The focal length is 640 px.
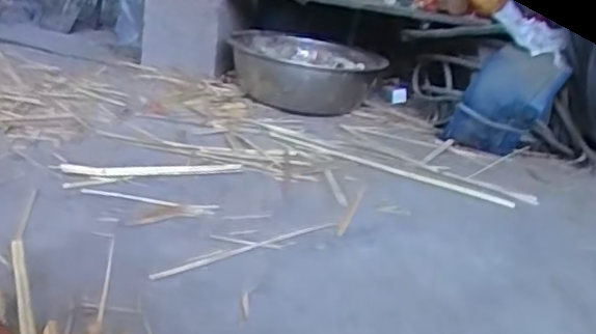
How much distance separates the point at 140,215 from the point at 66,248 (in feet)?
0.383

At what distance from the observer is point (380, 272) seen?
84.8 cm

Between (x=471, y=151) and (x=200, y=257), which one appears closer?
(x=200, y=257)

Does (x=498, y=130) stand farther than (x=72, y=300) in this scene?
Yes

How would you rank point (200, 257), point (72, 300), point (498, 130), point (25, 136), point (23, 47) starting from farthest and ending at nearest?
point (23, 47) > point (498, 130) > point (25, 136) > point (200, 257) > point (72, 300)

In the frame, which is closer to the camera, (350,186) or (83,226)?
(83,226)

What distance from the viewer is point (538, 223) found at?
38.97 inches

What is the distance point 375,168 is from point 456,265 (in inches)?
12.24

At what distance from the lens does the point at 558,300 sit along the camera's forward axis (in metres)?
0.815

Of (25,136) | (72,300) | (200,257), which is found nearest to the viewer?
(72,300)

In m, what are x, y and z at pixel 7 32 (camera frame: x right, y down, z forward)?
(-0.698, -0.323, 1.534)

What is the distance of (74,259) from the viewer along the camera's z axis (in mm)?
800

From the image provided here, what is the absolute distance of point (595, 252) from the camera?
91.5cm

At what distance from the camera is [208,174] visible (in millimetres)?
1052

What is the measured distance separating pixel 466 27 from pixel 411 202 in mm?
399

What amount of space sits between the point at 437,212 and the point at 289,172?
0.860 feet

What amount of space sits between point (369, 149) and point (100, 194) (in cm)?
50.2

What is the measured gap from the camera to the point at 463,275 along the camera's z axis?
85.8cm

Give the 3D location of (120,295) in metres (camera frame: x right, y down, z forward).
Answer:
(-0.202, 0.146, 0.727)

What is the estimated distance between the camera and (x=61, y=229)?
0.858 meters

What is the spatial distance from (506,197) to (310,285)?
18.54 inches

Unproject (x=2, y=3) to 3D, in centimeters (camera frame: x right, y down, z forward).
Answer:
(-76.1, -42.1, 164.2)

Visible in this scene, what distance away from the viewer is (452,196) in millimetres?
1095
